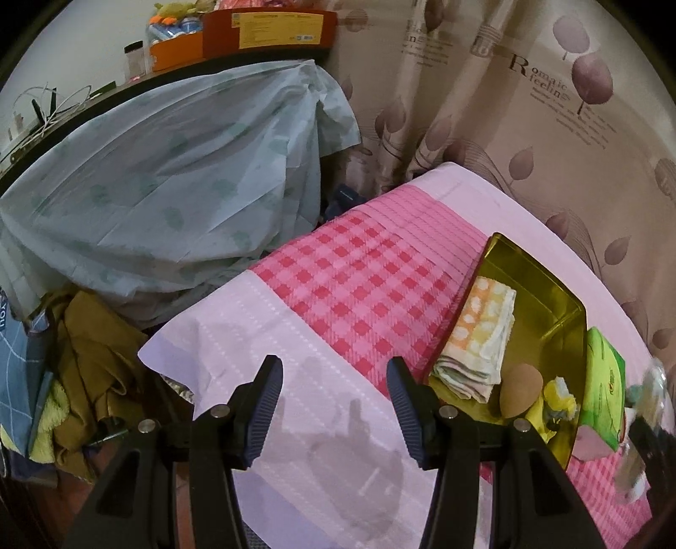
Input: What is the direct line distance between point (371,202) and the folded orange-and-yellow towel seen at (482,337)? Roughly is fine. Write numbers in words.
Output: Twenty-three centimetres.
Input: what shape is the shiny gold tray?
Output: rectangular with rounded corners
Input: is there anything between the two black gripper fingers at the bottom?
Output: no, they're open and empty
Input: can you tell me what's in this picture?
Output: an open black gripper reaches over a pink and white cloth-covered surface with a gold tray holding a folded towel and a few small items, next to a green package, with a leaf-print curtain behind and a cluttered covered table off to the left.
